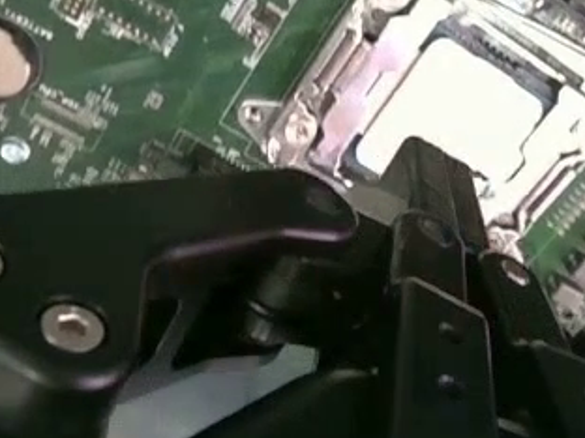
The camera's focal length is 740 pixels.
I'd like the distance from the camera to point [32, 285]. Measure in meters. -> The depth is 0.076 meters.
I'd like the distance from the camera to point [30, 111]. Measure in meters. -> The depth is 0.220 meters.
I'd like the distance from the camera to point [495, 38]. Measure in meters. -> The depth is 0.198 meters.
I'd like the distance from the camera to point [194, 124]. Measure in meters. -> The depth is 0.219 meters.
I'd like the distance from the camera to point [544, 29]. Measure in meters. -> The depth is 0.199 meters.
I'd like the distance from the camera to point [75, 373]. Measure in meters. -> The depth is 0.069 meters.
